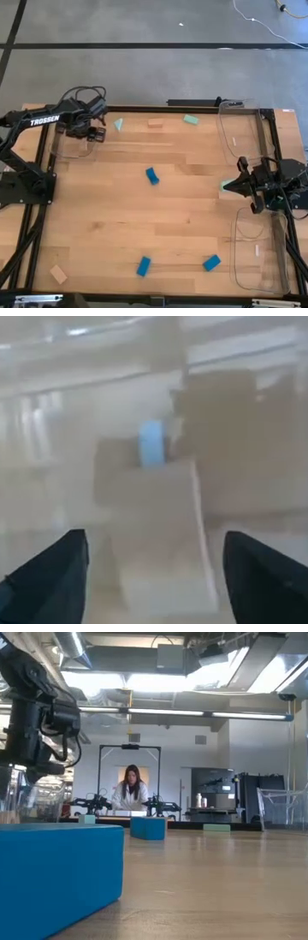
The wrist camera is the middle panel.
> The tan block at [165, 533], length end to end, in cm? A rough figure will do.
I make the tan block at [165, 533] about 6 cm.
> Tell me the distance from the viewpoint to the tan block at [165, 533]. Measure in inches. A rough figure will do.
Close to 6 in.
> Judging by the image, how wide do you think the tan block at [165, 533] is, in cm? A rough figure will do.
It's about 4 cm across.
